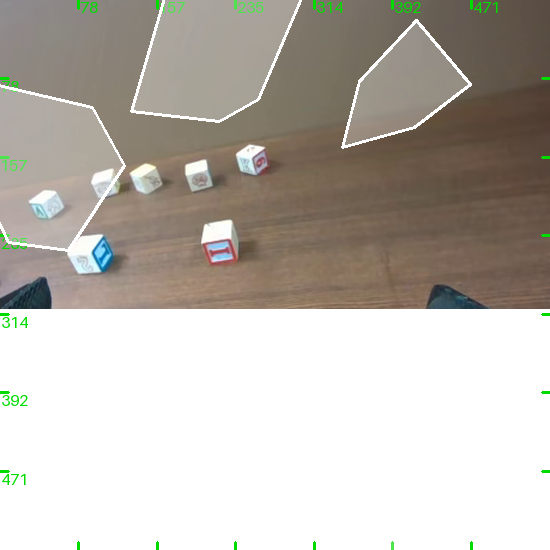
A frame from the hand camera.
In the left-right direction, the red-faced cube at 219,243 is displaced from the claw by 2.0 cm left.
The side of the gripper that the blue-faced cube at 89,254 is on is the left.
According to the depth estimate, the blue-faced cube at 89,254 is 40.7 cm from the camera.
